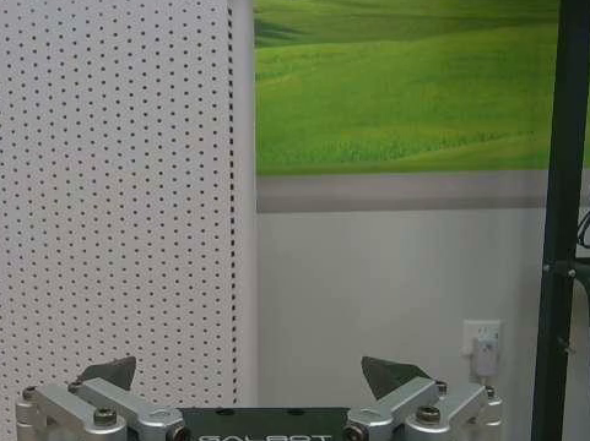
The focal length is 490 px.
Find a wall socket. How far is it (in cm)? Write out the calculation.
Position in the image: (475, 328)
Endpoints: (463, 338), (501, 338)
Size in pixels = 501 − 463 = 38 px
Physical size ≈ 8.2 cm
Depth = focal length × physical size / size in pixels = 490 × 8.2 / 38 = 105.7 cm
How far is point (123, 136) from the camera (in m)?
0.588
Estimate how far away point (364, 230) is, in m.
1.089
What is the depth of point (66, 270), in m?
0.614
